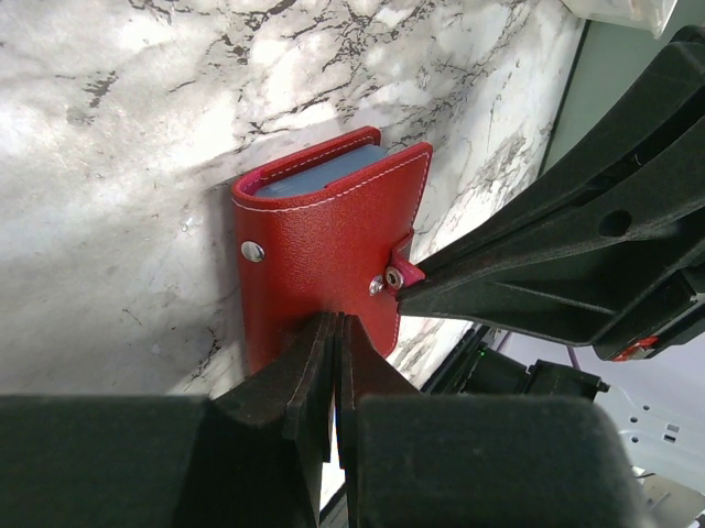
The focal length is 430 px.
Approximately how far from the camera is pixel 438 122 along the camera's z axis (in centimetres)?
20.7

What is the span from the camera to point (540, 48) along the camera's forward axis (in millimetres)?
290

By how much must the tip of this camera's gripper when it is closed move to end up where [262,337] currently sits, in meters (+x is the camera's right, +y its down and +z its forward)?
(-0.022, 0.002, -0.014)

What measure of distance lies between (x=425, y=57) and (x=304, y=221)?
103 millimetres

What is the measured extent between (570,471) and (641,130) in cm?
13.5

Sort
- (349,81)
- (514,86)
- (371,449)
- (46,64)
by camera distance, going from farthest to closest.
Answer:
(514,86) > (349,81) > (46,64) > (371,449)

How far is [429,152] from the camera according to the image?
150mm

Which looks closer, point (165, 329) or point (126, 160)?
point (126, 160)

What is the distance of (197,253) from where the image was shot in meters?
0.117

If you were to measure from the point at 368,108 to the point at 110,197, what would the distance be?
0.313ft

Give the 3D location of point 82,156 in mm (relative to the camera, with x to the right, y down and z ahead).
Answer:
(-53, -22, 83)

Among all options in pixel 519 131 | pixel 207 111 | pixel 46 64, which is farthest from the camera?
pixel 519 131

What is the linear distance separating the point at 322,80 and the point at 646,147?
0.331 ft

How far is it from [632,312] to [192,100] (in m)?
0.160

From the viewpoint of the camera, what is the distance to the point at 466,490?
2.9 centimetres

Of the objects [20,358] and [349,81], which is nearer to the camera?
[20,358]

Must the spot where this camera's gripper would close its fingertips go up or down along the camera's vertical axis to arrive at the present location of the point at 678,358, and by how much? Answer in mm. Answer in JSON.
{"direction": "down", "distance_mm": 116}

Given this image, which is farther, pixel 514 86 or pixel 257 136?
pixel 514 86

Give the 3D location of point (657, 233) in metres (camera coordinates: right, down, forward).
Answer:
(0.091, -0.011, 0.129)

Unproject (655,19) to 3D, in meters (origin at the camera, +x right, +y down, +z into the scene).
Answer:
(0.191, -0.160, 0.273)

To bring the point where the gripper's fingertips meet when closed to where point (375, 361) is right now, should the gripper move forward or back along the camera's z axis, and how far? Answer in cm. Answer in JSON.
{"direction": "back", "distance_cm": 5.2}

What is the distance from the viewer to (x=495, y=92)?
252 mm

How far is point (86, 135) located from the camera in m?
0.082

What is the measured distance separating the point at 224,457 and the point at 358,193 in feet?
0.322

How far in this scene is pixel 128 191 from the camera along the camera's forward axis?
94 mm

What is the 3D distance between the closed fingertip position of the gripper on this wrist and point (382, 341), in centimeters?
5.1

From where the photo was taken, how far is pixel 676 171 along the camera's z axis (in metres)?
0.119
